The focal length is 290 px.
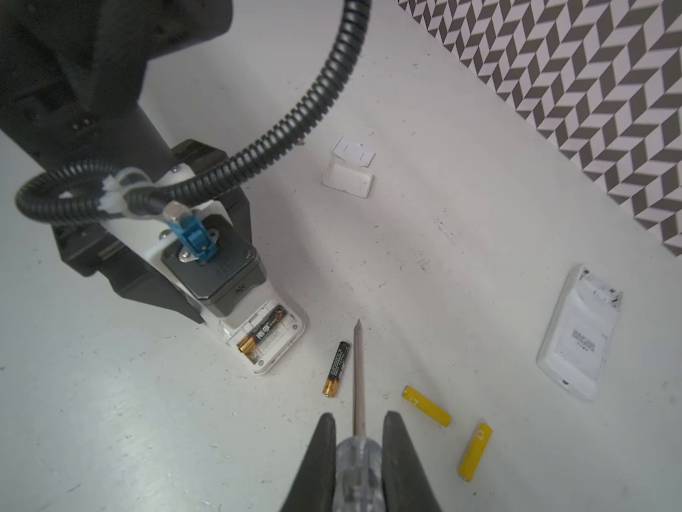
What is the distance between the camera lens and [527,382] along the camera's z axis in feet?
0.83

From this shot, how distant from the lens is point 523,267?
0.32 m

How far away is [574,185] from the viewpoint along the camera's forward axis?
0.41 meters

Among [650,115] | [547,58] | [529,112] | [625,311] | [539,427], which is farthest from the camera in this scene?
[529,112]

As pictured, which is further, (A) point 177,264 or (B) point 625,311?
(B) point 625,311

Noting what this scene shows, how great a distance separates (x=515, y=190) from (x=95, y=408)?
1.605 feet

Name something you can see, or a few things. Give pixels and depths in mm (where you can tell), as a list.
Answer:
- small white cover (347, 179): 350 mm
- screwdriver (359, 376)

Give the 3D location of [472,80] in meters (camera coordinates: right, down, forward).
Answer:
(0.242, -0.298, 0.524)

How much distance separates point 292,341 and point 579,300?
11.54 inches

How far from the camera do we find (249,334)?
235mm

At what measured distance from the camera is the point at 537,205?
377 mm

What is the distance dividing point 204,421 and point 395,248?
226 millimetres

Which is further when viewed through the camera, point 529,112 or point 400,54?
point 400,54

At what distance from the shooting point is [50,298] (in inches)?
9.52

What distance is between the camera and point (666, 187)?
369mm

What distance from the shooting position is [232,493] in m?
0.19

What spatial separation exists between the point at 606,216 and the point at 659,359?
19.2 centimetres

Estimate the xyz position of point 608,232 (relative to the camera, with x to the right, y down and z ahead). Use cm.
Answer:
(35.9, -3.0, 37.3)
